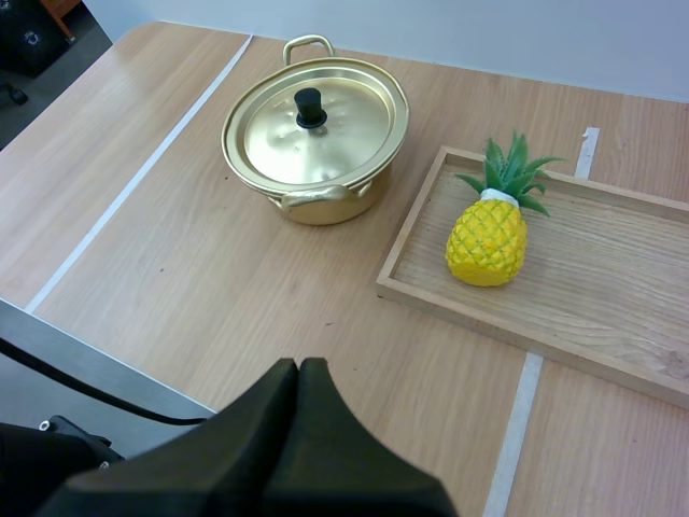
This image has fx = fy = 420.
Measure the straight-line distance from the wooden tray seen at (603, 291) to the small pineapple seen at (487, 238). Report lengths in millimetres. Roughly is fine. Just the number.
113
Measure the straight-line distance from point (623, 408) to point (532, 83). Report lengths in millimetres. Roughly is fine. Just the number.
350
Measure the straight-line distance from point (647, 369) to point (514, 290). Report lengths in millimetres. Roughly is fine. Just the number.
103
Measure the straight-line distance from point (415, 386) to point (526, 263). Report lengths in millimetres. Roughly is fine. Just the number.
139
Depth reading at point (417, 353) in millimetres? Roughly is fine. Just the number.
333
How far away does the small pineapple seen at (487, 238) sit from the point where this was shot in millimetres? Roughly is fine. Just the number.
300
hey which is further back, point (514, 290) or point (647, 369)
point (514, 290)
